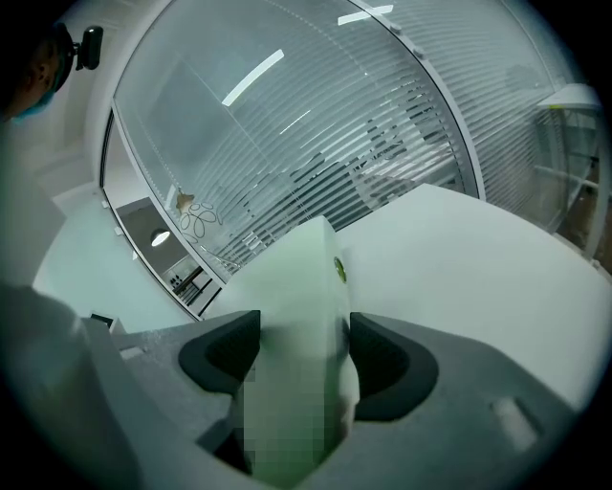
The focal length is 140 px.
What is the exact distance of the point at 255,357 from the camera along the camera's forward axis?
0.080m

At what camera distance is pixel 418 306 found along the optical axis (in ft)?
0.386

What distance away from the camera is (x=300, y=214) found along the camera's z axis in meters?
0.428

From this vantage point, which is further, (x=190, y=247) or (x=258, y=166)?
(x=190, y=247)

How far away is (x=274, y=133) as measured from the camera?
32.7cm

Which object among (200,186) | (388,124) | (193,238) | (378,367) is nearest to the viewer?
(378,367)

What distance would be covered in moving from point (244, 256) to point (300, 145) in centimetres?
43.7

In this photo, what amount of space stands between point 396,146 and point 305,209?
30.0cm

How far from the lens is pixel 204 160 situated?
1.272 feet

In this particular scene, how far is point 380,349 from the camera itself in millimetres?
52

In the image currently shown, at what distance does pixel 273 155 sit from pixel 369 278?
14.84 inches

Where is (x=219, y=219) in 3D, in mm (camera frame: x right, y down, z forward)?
(-249, -68, 381)

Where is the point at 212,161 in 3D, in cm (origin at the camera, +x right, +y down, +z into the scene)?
(-30.0, -26.6, 38.6)

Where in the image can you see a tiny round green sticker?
(339,270)

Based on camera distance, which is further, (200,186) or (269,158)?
(200,186)

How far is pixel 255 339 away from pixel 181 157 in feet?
2.135

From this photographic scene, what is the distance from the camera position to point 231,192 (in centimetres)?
42.9

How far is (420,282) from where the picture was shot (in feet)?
0.448
